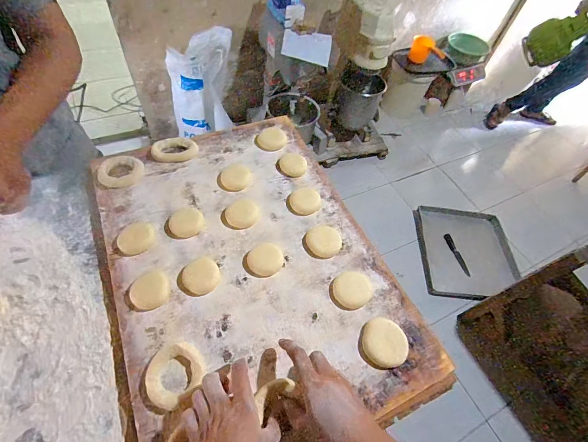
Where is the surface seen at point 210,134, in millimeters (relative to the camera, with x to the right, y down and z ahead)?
(-186, -192, 702)

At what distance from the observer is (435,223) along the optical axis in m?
1.778

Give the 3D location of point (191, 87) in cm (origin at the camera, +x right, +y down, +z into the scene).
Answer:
(-47.0, -61.5, 144.3)

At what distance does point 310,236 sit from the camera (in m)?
0.565

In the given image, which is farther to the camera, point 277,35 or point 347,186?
point 347,186

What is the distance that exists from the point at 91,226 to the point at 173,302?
234 mm

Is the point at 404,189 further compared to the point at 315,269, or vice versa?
the point at 404,189

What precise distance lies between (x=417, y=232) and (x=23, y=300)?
1.725m

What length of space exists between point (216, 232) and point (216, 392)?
266 millimetres

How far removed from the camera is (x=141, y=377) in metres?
0.419

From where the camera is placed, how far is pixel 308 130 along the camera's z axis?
1.842m

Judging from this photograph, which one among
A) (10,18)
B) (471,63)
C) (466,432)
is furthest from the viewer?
(471,63)

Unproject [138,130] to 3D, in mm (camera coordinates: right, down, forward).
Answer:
(-1054, -611, 2128)

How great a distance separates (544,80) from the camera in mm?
2034

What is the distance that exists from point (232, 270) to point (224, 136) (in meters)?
0.331

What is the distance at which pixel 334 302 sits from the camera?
19.87 inches

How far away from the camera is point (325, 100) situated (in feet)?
6.017

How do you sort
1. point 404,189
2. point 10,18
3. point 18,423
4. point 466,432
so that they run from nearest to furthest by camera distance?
point 18,423 → point 10,18 → point 466,432 → point 404,189

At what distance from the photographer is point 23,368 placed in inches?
17.04

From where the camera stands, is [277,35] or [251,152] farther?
[277,35]

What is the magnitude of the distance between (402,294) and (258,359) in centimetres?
25.3

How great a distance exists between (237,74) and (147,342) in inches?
65.92

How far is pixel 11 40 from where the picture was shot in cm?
52.7
